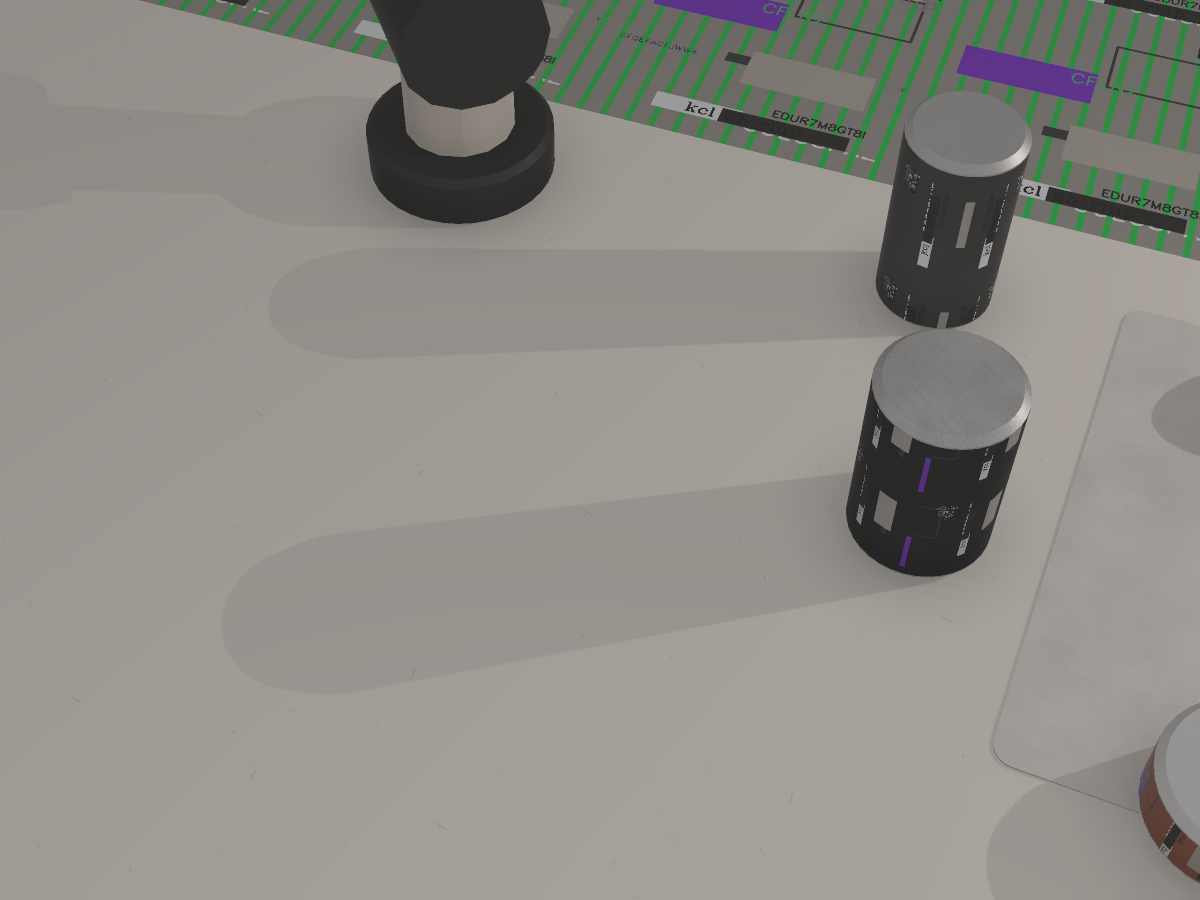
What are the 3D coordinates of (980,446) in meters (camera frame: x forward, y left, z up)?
(0.770, -0.172, 0.002)

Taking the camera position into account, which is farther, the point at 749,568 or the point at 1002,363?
the point at 749,568

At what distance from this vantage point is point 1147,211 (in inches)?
77.49

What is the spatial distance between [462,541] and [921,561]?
0.754ft

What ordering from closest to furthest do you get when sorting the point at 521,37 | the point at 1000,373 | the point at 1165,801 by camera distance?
the point at 1165,801 < the point at 1000,373 < the point at 521,37

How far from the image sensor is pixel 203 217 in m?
1.014

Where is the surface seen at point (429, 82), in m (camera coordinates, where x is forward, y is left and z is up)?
(0.930, 0.093, 0.200)

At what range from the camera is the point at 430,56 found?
917mm

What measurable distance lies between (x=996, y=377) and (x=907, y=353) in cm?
4.2

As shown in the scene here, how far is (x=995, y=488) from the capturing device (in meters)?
0.806

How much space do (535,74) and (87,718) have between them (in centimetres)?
145.3

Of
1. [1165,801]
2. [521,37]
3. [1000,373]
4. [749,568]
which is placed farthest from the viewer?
[521,37]

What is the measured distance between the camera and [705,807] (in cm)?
77.3

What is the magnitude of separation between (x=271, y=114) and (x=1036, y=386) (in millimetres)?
500

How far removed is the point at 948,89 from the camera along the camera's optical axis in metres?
2.104

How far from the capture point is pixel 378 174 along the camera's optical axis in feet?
3.320

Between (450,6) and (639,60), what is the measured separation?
1.271m

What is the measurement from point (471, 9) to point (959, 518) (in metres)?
0.369

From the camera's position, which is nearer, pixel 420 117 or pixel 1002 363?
pixel 1002 363

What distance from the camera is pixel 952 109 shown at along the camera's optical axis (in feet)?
2.931

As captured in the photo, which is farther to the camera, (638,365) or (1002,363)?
(638,365)

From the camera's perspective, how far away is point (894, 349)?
802 mm

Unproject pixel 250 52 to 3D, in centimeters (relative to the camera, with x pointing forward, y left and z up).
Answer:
(111.2, 22.8, 25.9)
